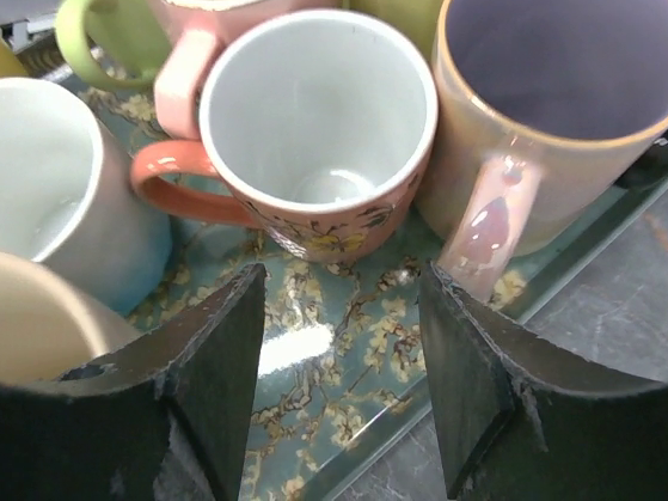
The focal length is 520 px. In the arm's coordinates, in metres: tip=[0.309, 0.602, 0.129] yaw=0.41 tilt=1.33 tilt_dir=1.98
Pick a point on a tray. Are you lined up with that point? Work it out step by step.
Tray: pixel (343, 398)
Spot straight below the gripper: (343, 346)
Offset right in the image: about 0.000 m
Offset up in the image: about -0.023 m
Image right, in the arm's axes = (cos(yaw), sin(yaw)) = (cos(0.41), sin(0.41)) = (0.917, 0.399)
Image up, in the arm's axes = (-sin(yaw), cos(yaw)) = (-0.399, 0.917)
Move = offset right * image right + offset up * image up = 0.000 * (0.917, 0.399) + (-0.023) * (-0.399, 0.917) = (0.009, -0.021) m
New position = tip + move = (0.309, 0.602) + (0.009, -0.021) = (0.318, 0.581) m
Distance to move = sqrt(0.009^2 + (-0.021)^2) = 0.023 m
Lined up (within 0.02 m)? 0.023 >= 0.02, so no
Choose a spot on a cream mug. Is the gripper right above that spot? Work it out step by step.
Cream mug: pixel (571, 55)
Spot straight below the gripper: (343, 346)
Offset right in the image: about 0.095 m
Offset up in the image: about 0.103 m
Image right, in the arm's axes = (cos(yaw), sin(yaw)) = (cos(0.41), sin(0.41)) = (0.917, 0.399)
Image up, in the arm's axes = (-sin(yaw), cos(yaw)) = (-0.399, 0.917)
Move = offset right * image right + offset up * image up = 0.095 * (0.917, 0.399) + 0.103 * (-0.399, 0.917) = (0.046, 0.132) m
New position = tip + move = (0.309, 0.602) + (0.046, 0.132) = (0.355, 0.734) m
Distance to move = sqrt(0.046^2 + 0.132^2) = 0.140 m
Lined up (within 0.02 m)? 0.140 >= 0.02, so no
